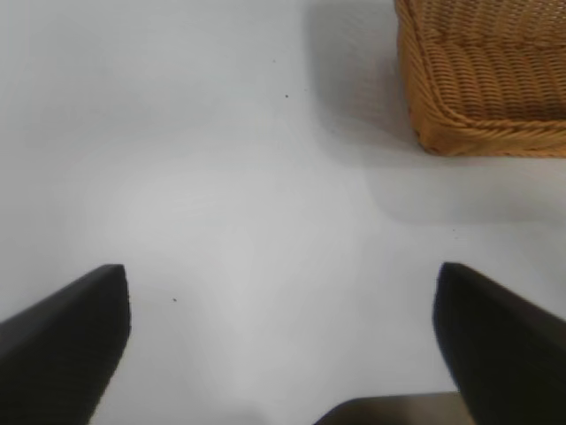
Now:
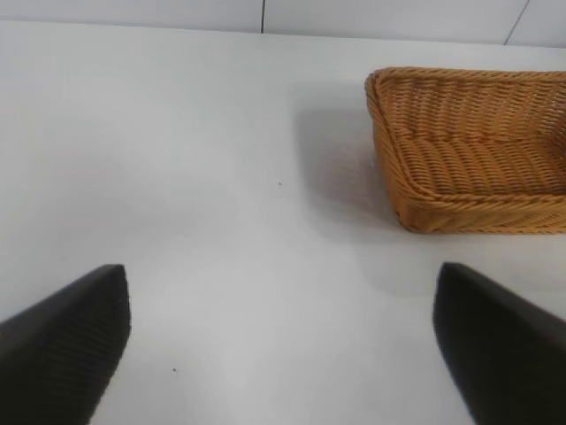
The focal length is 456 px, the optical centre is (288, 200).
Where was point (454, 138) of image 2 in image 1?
[488, 43]
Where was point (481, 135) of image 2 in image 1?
[520, 40]
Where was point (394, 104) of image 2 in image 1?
[425, 1]
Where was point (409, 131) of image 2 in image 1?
[439, 33]
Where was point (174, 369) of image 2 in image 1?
[174, 299]
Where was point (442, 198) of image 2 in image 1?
[475, 125]
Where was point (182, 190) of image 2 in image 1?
[177, 100]
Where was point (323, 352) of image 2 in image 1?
[329, 284]
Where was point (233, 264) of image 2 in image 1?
[234, 187]
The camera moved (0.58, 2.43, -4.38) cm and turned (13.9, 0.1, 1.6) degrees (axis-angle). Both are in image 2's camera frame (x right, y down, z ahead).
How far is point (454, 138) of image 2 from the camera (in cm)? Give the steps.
In image 1: (488, 43)
Lens distortion: small
With the camera's turn undone = (488, 43) rotated by (-13.9, -0.1, -1.6) degrees = (474, 154)
Parallax in x = 474 - 454 = 20 px
Pixels from centre = 474 - 288 = 186 px
Depth = (focal length × move right - pixels from centre × move ahead) / parallax = (456 × 0.58 - 186 × (-4.38)) / 20 = (264.48 - (-814.68)) / 20 = 1079.16 / 20 = 54.0 cm
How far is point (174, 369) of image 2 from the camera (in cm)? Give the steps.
In image 1: (174, 299)
Lens distortion: small
With the camera's turn undone = (174, 299) rotated by (-13.9, -0.1, -1.6) degrees = (168, 428)
Parallax in y = 428 - 369 = 59 px
Pixels from centre = 428 - 200 = 228 px
Depth = (focal length × move down - pixels from centre × move ahead) / parallax = (456 × 2.43 - 228 × (-4.38)) / 59 = (1108.08 - (-998.64)) / 59 = 2106.72 / 59 = 35.7 cm
